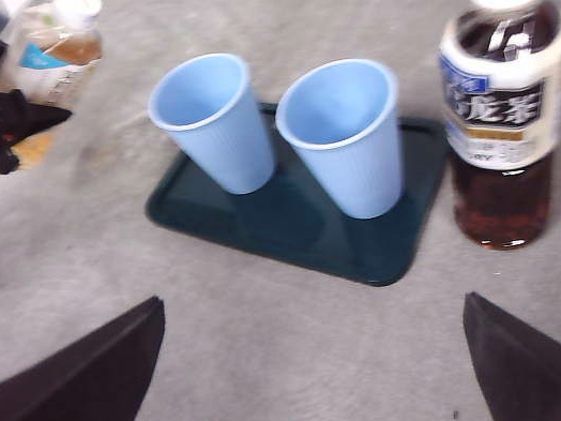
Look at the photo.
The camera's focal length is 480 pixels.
Which one is less deep in the scene, pixel (31, 42) or pixel (363, 28)?
Answer:
Pixel (31, 42)
Let me know the depth of the tray at (294, 223). No need to be exact.
Answer:
16 inches
Estimate the camera's range to the bottle at (52, 46). No need to be exact.
Answer:
15 inches
Along the camera's viewing axis, how much farther is pixel (437, 13) than pixel (434, 194)? No need to be exact.
Answer:
5 inches
Determine the distance from pixel (434, 194) to the tray at (294, 223). No need to be exact.
Answer:
5 inches
Of pixel (329, 111) and pixel (213, 236), is the latter farther from the camera? (Y/N)
Answer:
Y
What distance is there between the bottle at (52, 46) and pixel (213, 236)? No need to be exact.
Answer:
8 inches
From the camera, how far is pixel (214, 11)? No need to be exact.
Answer:
26 inches
